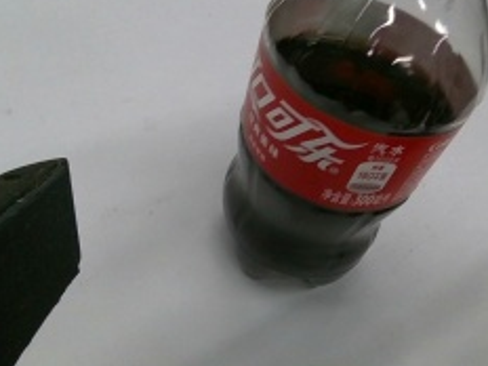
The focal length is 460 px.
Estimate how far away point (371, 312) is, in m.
0.18
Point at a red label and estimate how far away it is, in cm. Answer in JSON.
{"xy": [352, 169], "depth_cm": 11.9}
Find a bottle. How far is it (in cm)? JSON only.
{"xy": [371, 70], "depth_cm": 10.6}
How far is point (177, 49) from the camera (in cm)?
25.6
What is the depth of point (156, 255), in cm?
18.0
